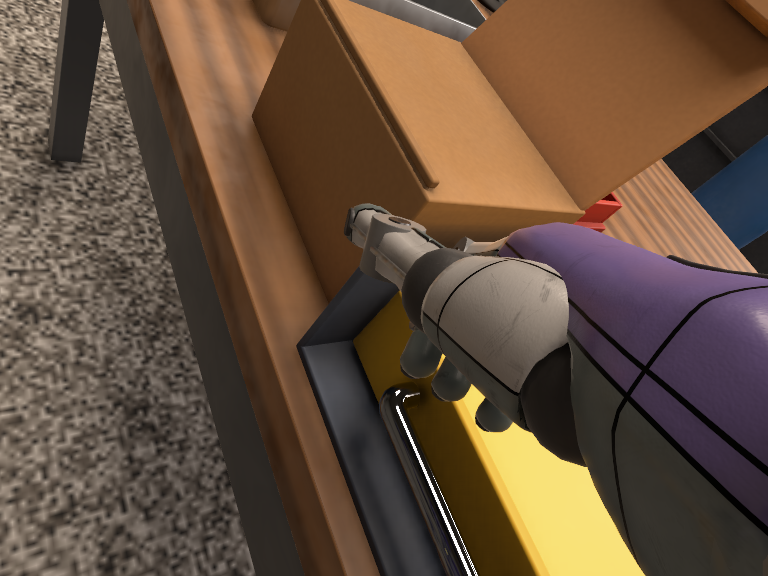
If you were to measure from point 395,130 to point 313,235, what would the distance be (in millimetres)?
116

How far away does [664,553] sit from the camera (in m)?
0.061

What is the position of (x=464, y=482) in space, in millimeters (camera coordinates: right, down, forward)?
(45, 108, 287)

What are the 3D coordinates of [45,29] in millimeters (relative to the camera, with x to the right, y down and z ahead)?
(-1073, -819, 1633)

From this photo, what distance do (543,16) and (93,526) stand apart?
3.564ft

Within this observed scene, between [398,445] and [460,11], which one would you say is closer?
[398,445]

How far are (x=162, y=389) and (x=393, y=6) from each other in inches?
36.94

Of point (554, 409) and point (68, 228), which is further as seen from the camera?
point (68, 228)

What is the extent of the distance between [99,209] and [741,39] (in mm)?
1407

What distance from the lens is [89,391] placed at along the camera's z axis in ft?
3.566

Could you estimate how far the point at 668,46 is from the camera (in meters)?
0.397

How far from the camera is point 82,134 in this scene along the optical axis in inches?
52.69

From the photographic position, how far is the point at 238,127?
1.517ft

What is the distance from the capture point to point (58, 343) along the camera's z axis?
1.110 m

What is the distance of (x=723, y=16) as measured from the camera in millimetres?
379

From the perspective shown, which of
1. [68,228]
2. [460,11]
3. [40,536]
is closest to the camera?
[460,11]

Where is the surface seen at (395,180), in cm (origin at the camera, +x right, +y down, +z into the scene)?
(0.7, -6.8, 32.7)

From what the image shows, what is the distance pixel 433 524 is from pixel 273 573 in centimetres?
20.3

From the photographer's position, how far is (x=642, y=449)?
0.062m

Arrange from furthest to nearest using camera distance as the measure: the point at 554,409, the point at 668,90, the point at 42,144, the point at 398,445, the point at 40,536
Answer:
the point at 42,144, the point at 40,536, the point at 668,90, the point at 398,445, the point at 554,409

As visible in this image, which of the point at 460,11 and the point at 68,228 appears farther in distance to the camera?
the point at 68,228

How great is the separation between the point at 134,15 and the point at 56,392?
32.31 inches

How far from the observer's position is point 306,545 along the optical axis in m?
0.317
